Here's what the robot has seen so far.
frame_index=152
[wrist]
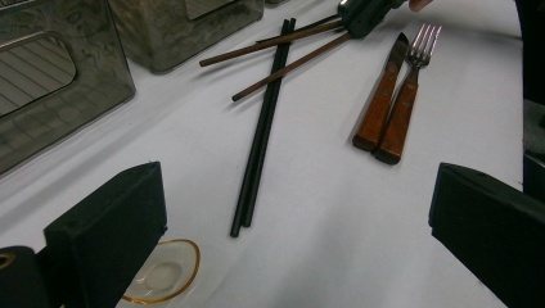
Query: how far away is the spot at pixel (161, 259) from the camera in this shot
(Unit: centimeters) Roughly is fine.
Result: 13
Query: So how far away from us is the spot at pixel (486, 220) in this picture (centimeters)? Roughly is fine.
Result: 7
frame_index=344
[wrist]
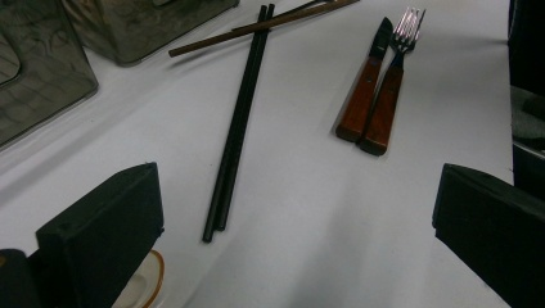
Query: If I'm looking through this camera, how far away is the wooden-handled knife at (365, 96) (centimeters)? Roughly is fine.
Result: 20
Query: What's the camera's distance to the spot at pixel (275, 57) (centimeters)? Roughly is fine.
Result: 23
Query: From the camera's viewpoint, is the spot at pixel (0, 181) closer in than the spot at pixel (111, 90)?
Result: yep
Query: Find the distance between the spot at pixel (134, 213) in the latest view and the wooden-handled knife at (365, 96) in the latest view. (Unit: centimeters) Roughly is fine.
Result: 17
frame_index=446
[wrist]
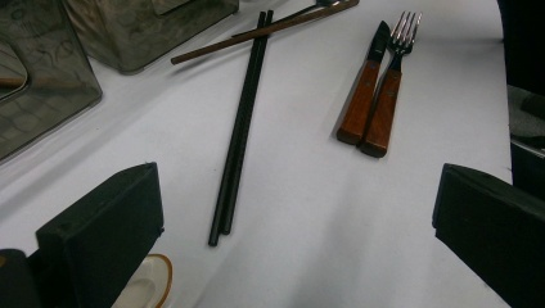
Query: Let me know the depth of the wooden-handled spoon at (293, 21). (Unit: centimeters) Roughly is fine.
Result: 27
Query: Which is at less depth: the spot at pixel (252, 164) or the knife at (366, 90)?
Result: spot at pixel (252, 164)
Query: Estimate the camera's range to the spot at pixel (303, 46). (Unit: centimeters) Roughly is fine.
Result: 26
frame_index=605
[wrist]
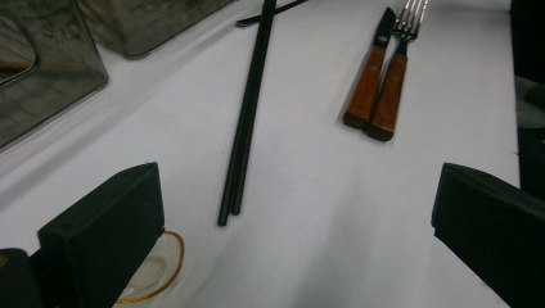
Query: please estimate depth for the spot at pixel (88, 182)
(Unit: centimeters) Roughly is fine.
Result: 14
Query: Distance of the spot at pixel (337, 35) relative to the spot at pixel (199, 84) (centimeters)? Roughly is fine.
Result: 14
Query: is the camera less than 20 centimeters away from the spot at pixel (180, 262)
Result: yep
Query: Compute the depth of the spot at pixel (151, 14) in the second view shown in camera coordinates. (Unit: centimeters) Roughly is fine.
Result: 20
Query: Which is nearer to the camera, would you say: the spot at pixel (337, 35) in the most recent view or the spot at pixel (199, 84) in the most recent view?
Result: spot at pixel (199, 84) in the most recent view
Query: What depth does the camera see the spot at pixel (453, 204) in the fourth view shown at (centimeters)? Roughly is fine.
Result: 7
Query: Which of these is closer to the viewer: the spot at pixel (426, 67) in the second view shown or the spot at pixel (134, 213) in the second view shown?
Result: spot at pixel (134, 213) in the second view shown
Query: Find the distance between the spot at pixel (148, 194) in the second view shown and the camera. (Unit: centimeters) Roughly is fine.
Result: 8
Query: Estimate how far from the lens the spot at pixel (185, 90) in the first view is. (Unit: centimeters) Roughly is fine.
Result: 21
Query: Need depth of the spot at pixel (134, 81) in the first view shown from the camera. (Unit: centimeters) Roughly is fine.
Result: 21
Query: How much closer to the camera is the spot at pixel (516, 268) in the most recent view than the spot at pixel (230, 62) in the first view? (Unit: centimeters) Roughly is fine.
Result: 18
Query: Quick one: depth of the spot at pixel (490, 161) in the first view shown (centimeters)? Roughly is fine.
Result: 20
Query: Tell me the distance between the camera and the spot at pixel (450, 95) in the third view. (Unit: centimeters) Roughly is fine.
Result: 23
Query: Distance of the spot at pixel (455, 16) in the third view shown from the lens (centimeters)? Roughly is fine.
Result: 34
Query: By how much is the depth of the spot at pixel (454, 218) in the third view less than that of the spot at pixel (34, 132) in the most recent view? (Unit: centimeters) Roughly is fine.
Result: 8
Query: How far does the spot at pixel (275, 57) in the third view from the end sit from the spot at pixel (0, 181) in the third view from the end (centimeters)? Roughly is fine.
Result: 19
